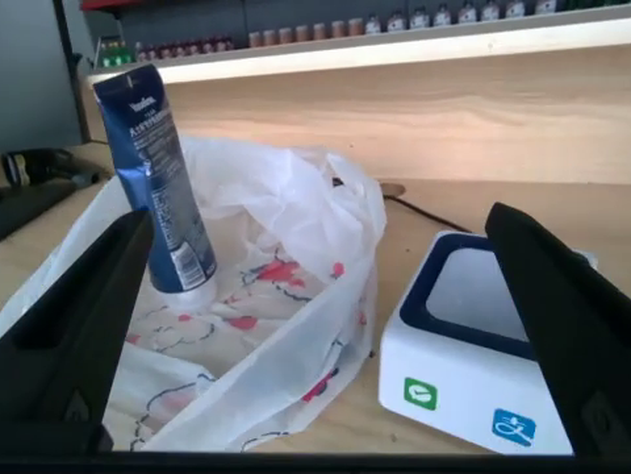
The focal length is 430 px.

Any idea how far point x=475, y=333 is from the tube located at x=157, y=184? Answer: Just about 225 mm.
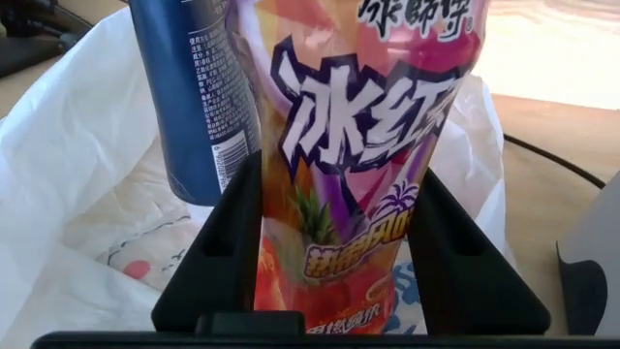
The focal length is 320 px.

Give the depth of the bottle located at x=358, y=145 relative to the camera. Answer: 70 mm, roughly.
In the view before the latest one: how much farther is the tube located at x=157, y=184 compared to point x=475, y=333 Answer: Something like 69 mm.
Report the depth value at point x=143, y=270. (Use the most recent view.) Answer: Maybe 169 mm.
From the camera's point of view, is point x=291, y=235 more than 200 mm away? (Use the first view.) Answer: Yep
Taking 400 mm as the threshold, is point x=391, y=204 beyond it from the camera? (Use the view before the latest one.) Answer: Yep
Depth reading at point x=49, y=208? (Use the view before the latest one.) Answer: Approximately 629 mm.
